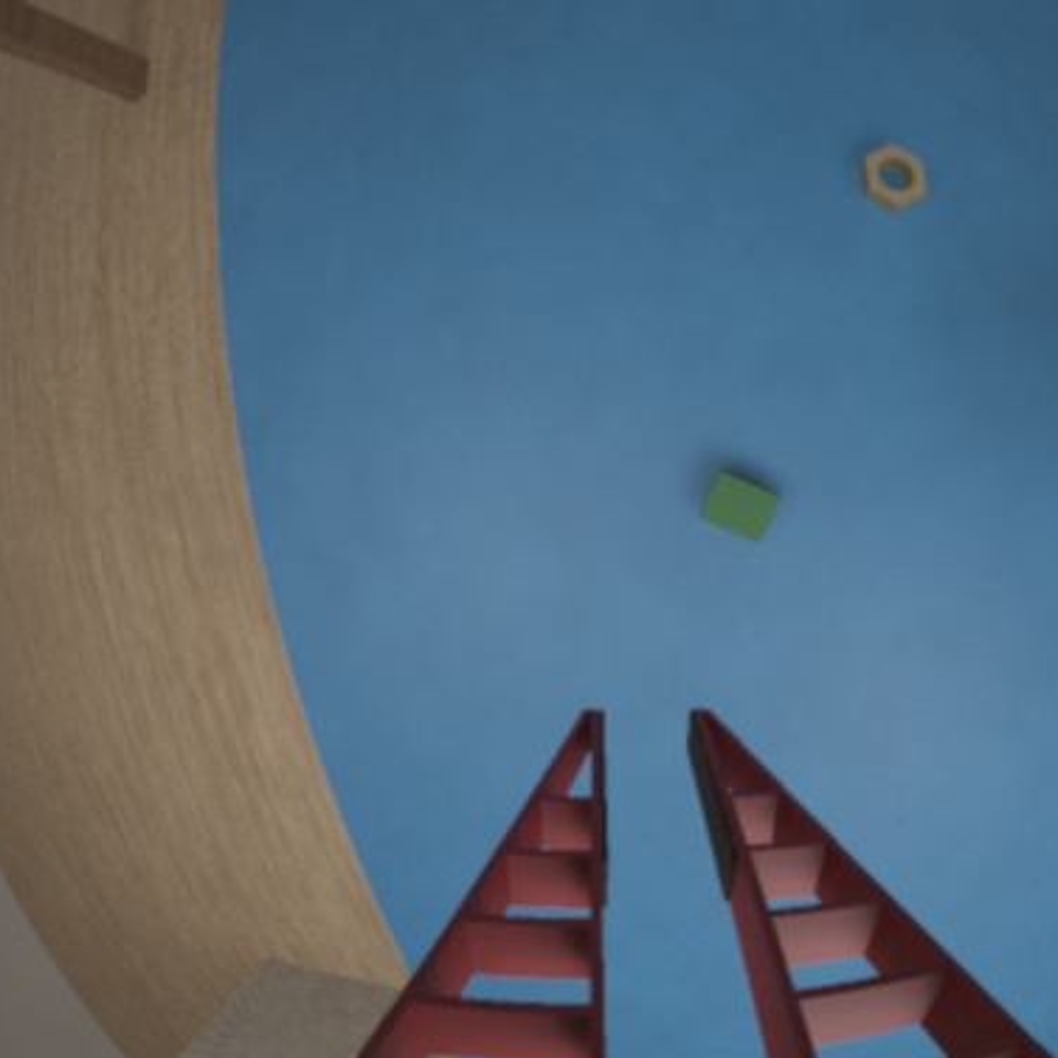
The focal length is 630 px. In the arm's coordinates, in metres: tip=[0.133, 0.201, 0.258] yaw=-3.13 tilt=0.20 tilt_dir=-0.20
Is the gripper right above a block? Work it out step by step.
Block: at (738, 505)
Going straight down, the gripper lands at: (699, 513)
Offset right in the picture ≈ 0.024 m
Offset up in the picture ≈ 0.010 m
Picture right, in the arm's axes = (cos(yaw), sin(yaw)) = (cos(-3.13), sin(-3.13)) = (-1.000, -0.012)
Picture up, in the arm's axes = (-sin(yaw), cos(yaw)) = (0.012, -1.000)
Move = offset right × picture right + offset up × picture up = 0.024 × (-1.000, -0.012) + 0.010 × (0.012, -1.000) = (-0.024, -0.010) m
New position = tip + move = (0.133, 0.201) + (-0.024, -0.010) = (0.109, 0.191) m
Length of the move = √((-0.024)² + (-0.010)²) = 0.026 m
Lined up (within 0.02 m)? 0.026 ≥ 0.02, so no
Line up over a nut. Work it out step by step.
Nut: at (901, 170)
Going straight down, the gripper lands at: (699, 513)
Offset right in the picture ≈ 0.138 m
Offset up in the picture ≈ 0.236 m
Picture right, in the arm's axes = (cos(yaw), sin(yaw)) = (cos(-3.13), sin(-3.13)) = (-1.000, -0.012)
Picture up, in the arm's axes = (-sin(yaw), cos(yaw)) = (0.012, -1.000)
Move = offset right × picture right + offset up × picture up = 0.138 × (-1.000, -0.012) + 0.236 × (0.012, -1.000) = (-0.135, -0.238) m
New position = tip + move = (0.133, 0.201) + (-0.135, -0.238) = (-0.002, -0.037) m
Length of the move = √((-0.135)² + (-0.238)²) = 0.274 m
Lined up to begin with (within 0.02 m)? 0.274 ≥ 0.02, so no
